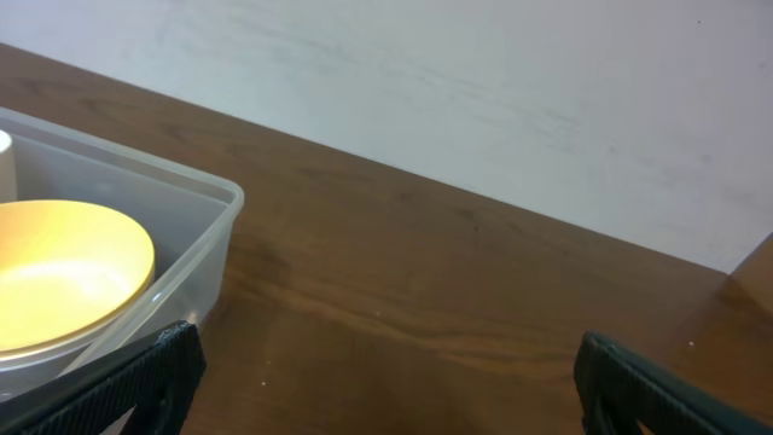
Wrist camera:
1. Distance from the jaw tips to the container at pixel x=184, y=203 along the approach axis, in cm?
17.7 cm
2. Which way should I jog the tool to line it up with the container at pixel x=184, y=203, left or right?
left
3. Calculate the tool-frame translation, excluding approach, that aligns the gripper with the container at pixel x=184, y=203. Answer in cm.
left by 13.9 cm / down by 3.4 cm
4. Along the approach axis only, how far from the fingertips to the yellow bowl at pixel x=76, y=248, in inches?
5.4 in
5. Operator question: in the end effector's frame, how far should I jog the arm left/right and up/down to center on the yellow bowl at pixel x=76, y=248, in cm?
left by 18.9 cm / down by 4.6 cm
